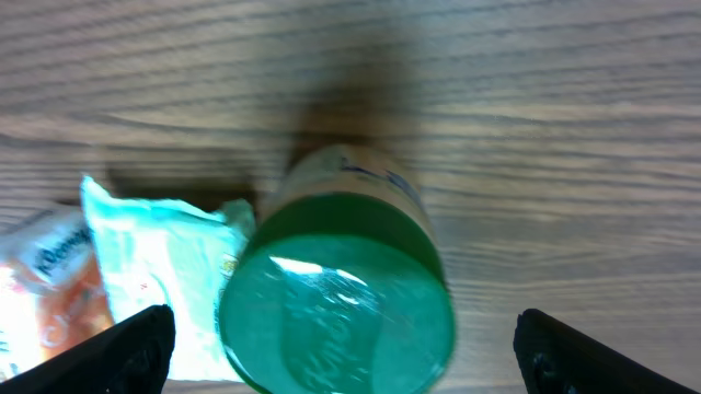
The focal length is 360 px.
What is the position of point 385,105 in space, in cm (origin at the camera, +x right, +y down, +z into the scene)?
(1.6, -3.9, 15.4)

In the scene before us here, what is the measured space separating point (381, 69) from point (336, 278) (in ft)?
0.330

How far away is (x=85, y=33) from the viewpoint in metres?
0.148

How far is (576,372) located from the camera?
0.070m

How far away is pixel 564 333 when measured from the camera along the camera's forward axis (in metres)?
0.076

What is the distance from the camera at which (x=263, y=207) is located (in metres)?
0.176

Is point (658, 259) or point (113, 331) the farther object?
point (658, 259)

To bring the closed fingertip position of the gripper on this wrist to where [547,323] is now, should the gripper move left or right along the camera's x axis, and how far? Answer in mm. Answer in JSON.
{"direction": "right", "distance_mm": 46}

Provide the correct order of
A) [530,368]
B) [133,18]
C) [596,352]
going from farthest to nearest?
[133,18] → [530,368] → [596,352]

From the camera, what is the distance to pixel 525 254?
0.178 meters

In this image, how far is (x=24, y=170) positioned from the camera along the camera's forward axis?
0.175 m

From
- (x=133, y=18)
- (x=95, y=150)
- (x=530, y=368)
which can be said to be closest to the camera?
(x=530, y=368)

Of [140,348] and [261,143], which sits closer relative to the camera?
[140,348]

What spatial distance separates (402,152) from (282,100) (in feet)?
0.191

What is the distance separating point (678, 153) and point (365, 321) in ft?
0.543

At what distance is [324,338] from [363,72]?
108 millimetres

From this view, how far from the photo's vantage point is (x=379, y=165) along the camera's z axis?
0.456 ft

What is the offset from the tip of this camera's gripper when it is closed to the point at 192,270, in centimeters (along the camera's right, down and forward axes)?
(-7.0, -0.1, 6.5)

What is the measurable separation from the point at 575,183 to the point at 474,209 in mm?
46

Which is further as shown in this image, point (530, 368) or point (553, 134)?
point (553, 134)

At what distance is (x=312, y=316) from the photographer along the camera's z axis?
0.081m

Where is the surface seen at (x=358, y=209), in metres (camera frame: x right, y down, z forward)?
(0.003, 0.004, 0.092)

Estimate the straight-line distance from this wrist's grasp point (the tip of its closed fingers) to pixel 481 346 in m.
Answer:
0.141

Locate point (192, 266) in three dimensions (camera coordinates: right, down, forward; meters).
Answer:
(-0.070, 0.032, 0.159)

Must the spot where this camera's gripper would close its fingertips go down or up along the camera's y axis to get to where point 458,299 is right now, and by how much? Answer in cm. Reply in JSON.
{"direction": "down", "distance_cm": 2.1}

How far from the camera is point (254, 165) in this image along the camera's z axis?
0.167 meters

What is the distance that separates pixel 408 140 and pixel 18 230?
0.588ft
